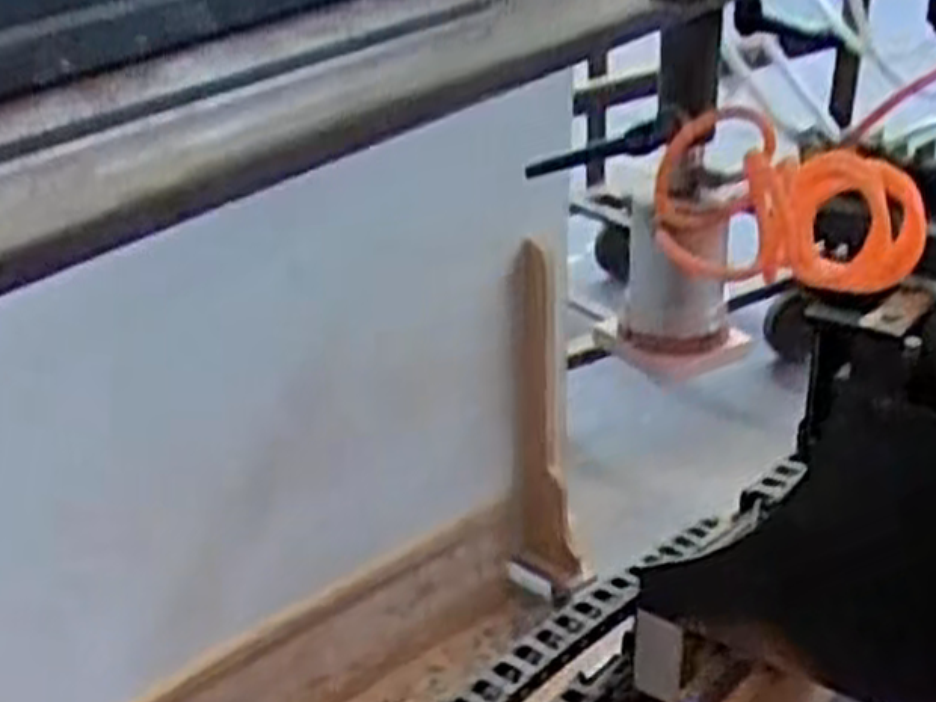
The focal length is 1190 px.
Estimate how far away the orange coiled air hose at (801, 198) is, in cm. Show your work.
Edge pixels: (653, 189), (928, 219)
True size ≈ 19.6 cm
Size in the image = √((928 − 653)² + (219 − 189)²) = 277 px
Depth = focal length × true size / size in the image = 1190 × 19.6 / 277 = 84.2 cm
